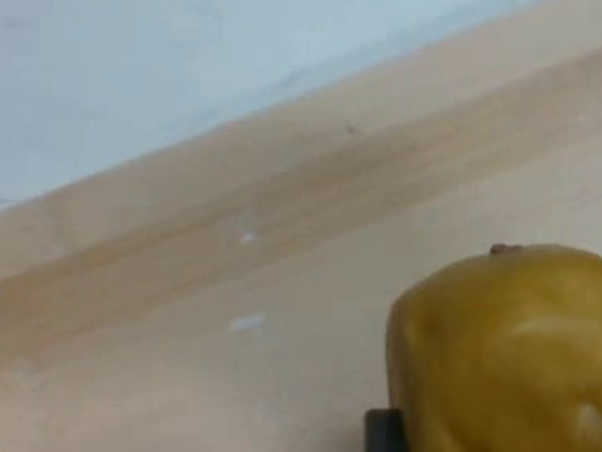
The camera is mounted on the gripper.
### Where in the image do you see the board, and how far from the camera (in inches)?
column 162, row 349, 11.2 in

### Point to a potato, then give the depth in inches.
column 542, row 399, 5.9 in

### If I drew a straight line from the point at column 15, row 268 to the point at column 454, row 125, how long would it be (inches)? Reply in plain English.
Looks like 5.2 in.

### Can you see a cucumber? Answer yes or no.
no

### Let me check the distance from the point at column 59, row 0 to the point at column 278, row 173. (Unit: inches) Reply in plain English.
It's about 3.6 in.

